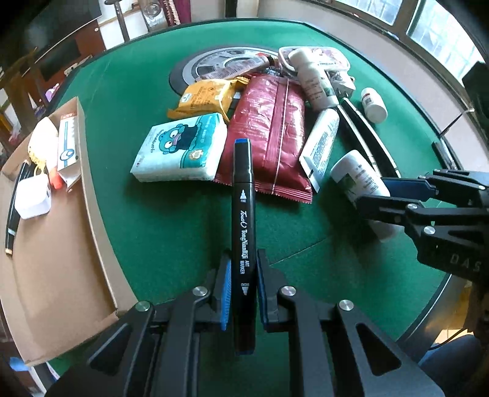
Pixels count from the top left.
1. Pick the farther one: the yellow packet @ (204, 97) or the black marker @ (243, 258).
yellow packet
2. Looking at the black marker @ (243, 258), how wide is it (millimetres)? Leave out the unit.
14
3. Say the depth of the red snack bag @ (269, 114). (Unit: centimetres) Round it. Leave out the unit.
16
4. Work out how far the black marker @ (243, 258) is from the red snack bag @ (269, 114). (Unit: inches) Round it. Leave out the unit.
5
